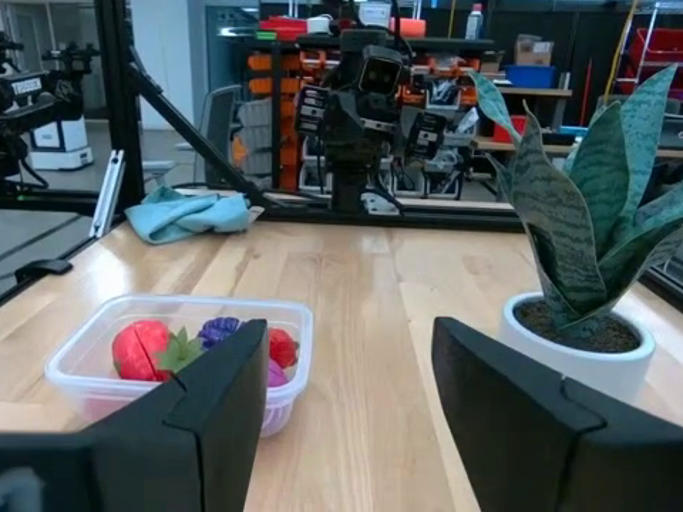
Q: Could you check which is nearer to the camera, pixel (345, 235) or pixel (244, 142)?
A: pixel (244, 142)
B: pixel (345, 235)
A: B: pixel (345, 235)
Q: If you measured straight from pixel (363, 487) to pixel (244, 142) with a ruler, what would you get?
A: 4035 mm
B: 2855 mm
C: 5704 mm
D: 2020 mm
A: B: 2855 mm
Q: Tell me the depth offset from pixel (263, 357) to pixel (323, 450).
A: 846 mm
B: 336 mm
C: 211 mm
D: 533 mm
A: C: 211 mm
Q: closest to cam between pixel (632, 27) and pixel (363, 487)?
A: pixel (632, 27)
B: pixel (363, 487)
A: B: pixel (363, 487)
Q: What's the depth of pixel (520, 312) in this frame?
A: 777 mm
B: 357 mm
A: B: 357 mm
